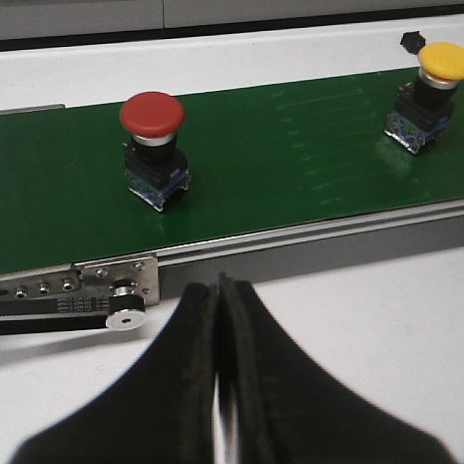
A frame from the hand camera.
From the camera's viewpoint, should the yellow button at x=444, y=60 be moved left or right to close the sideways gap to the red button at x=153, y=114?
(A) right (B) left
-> B
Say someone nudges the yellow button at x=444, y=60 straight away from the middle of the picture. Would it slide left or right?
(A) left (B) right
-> B
